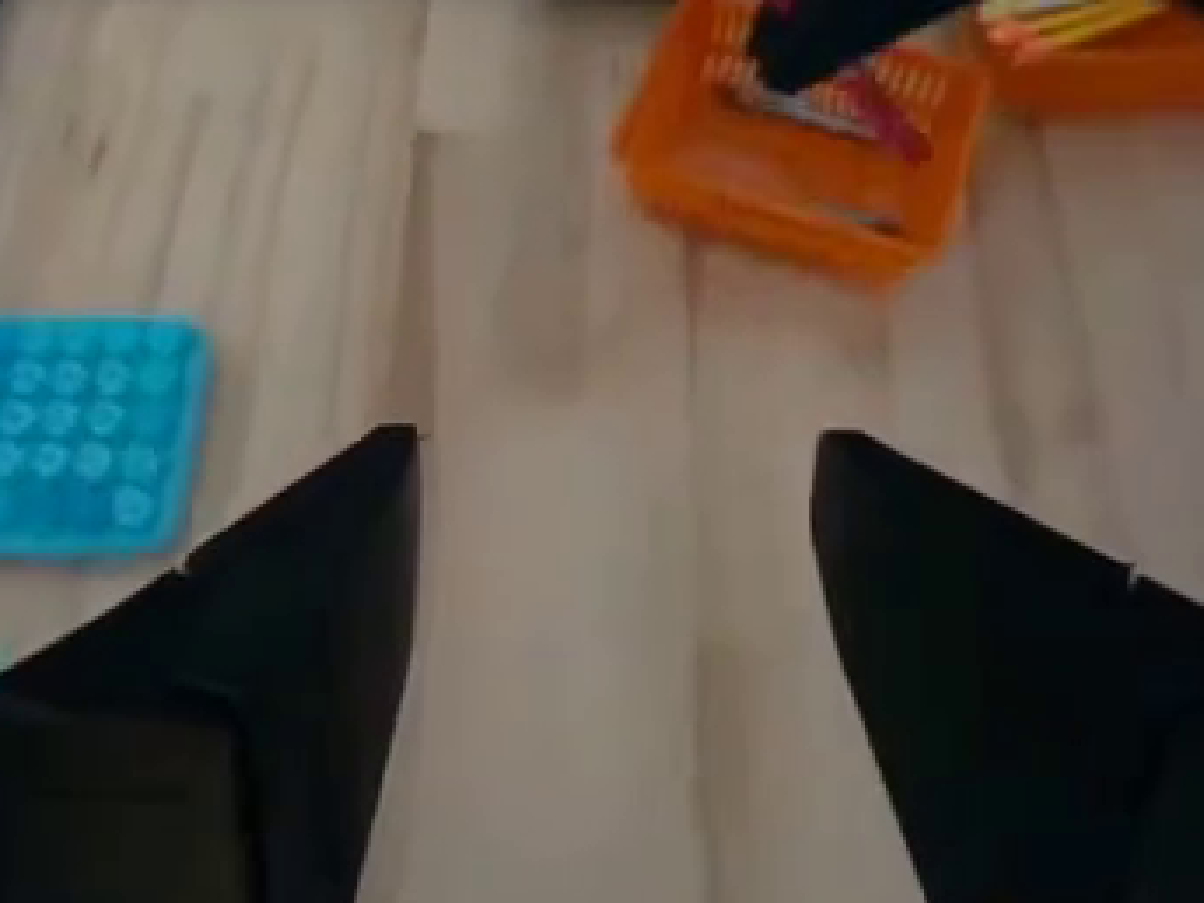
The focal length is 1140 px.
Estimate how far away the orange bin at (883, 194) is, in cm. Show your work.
Actual size: about 15.7 cm
Edge pixels: (641, 90), (965, 190)
Apparent size = sqrt((965 - 641)^2 + (190 - 90)^2) = 339 px
Depth = focal length * actual size / apparent size = 1140 * 15.7 / 339 = 52.8 cm
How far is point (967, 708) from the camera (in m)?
0.078
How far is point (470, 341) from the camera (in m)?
0.534
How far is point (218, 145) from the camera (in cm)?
59.5
